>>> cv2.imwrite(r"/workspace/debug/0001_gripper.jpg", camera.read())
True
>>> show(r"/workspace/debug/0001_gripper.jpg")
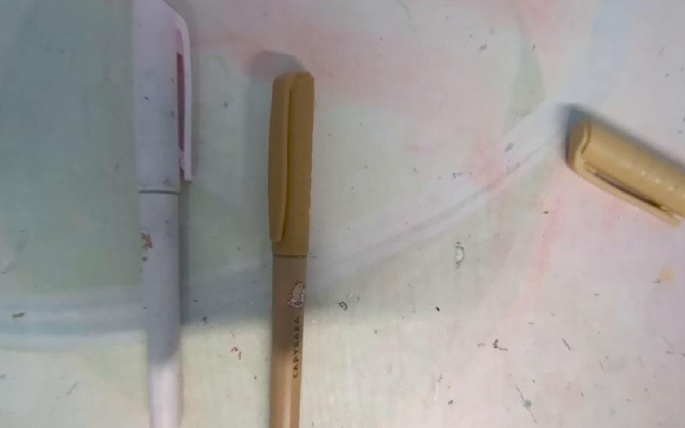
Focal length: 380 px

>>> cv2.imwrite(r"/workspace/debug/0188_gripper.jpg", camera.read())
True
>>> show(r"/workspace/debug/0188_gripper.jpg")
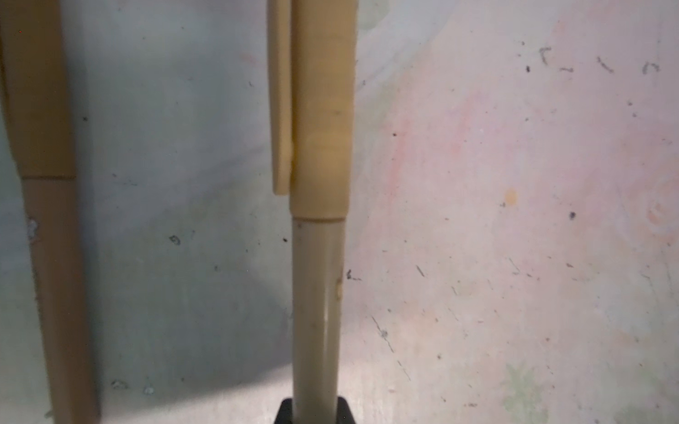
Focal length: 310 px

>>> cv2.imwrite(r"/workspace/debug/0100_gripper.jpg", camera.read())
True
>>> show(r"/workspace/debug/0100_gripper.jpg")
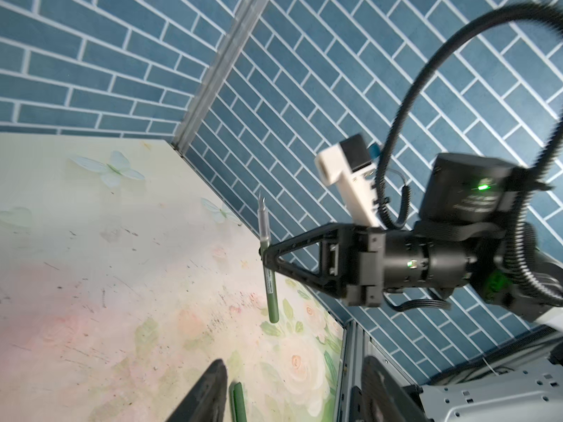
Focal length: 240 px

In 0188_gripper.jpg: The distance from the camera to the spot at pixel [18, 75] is 78 mm.
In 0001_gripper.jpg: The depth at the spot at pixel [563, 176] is 149 mm.
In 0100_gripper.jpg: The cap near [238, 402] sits 323 mm from the camera.
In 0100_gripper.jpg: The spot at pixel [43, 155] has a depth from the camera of 414 mm.
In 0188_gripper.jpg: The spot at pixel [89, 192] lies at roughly 90 mm from the camera.
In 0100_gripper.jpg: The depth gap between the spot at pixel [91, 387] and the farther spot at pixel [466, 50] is 233 mm.
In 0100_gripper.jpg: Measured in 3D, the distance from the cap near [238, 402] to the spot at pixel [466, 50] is 725 mm.
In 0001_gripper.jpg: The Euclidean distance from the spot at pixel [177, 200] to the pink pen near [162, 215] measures 7 mm.
